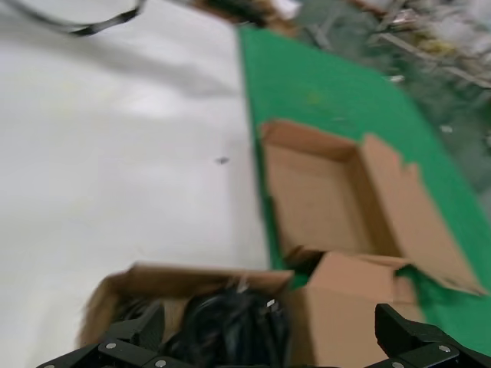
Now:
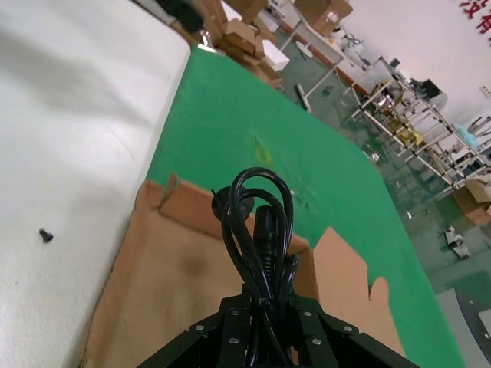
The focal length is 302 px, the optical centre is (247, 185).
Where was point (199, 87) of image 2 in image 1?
[254, 58]
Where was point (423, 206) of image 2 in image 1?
[462, 117]
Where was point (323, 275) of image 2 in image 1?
[372, 159]
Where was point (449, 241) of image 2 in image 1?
[489, 145]
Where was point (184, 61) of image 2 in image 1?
[234, 40]
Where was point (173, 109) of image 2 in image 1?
[246, 79]
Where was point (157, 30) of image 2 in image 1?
[210, 22]
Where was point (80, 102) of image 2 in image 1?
[199, 89]
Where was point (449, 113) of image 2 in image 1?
[478, 9]
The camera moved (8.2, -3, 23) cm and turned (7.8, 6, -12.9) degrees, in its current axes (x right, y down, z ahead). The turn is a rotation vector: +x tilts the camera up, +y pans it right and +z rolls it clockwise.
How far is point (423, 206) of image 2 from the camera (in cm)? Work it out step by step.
In image 1: (462, 117)
Lens distortion: small
Corrected for the turn = (462, 117) rotated by (-7.8, -6, 12.9) degrees = (420, 204)
Shift in x = 420 - 423 = -3 px, too small to triangulate
Depth ≈ 361.9 cm
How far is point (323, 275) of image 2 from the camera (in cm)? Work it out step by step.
In image 1: (372, 159)
Lens distortion: small
Corrected for the turn = (372, 159) rotated by (-7.8, -6, 12.9) degrees = (335, 224)
Shift in y = 224 - 275 = -51 px
Pixels from centre = 224 - 185 = 39 px
Depth = (focal length · move down - pixels from centre · move ahead) / shift = (302 · (-3) - 39 · 23) / (-51) = (-906 - 897) / (-51) = -1803 / (-51) = 35.4 cm
